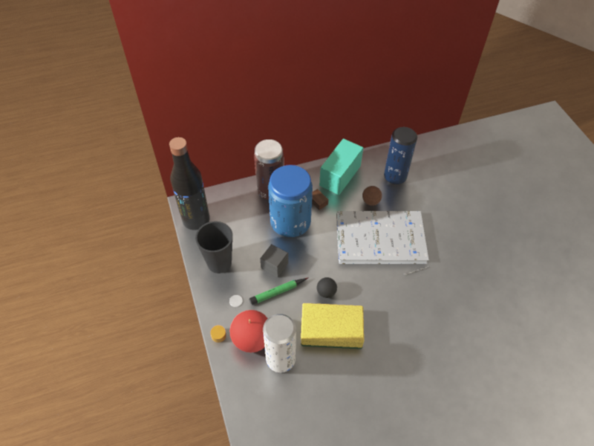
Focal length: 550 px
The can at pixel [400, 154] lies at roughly 45.9 inches from the camera.
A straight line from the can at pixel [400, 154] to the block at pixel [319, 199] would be 7.7 inches long.
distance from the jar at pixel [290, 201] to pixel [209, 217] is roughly 8.4 inches
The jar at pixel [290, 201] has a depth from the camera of 41.9 inches.
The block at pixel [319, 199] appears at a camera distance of 47.2 inches.
